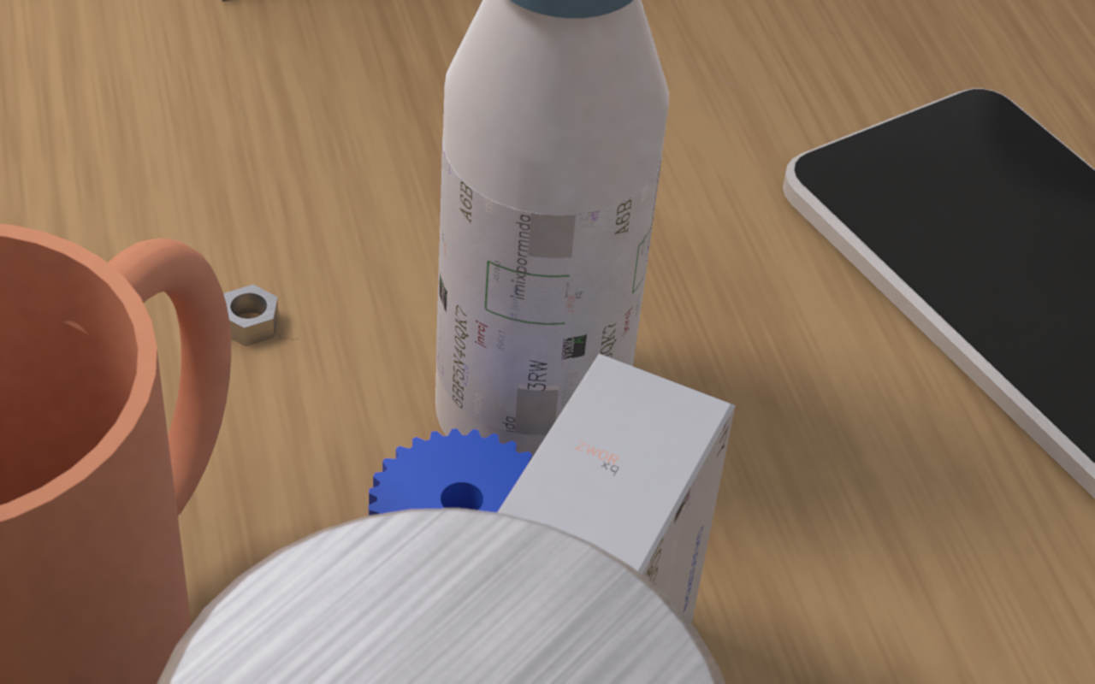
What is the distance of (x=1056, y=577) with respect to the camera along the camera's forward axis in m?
0.42

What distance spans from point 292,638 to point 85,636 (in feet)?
0.35

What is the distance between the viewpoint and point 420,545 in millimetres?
227

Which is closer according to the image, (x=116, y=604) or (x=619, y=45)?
(x=116, y=604)

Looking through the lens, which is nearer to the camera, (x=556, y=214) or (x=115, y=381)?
(x=115, y=381)

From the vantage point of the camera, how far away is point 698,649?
8.61 inches

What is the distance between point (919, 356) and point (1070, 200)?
6.9 centimetres

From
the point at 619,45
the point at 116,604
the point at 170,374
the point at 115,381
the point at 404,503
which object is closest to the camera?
the point at 116,604

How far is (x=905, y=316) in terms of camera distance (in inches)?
18.81

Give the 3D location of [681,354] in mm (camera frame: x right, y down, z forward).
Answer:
(33, 3, 464)

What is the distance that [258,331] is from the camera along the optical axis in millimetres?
455

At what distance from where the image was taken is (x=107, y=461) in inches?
11.46

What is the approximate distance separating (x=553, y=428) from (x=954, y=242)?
0.577 feet

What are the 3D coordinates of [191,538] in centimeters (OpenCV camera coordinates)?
(-7.8, 4.3, 41.6)

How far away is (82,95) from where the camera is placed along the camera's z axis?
1.699ft

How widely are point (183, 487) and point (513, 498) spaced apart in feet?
0.28

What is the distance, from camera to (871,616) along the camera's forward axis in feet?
1.35
